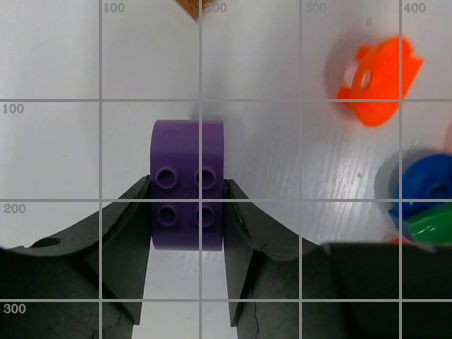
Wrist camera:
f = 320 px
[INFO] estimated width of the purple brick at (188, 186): 0.03 metres
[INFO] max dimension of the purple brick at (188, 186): 0.06 metres
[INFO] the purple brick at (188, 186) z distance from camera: 0.13 metres
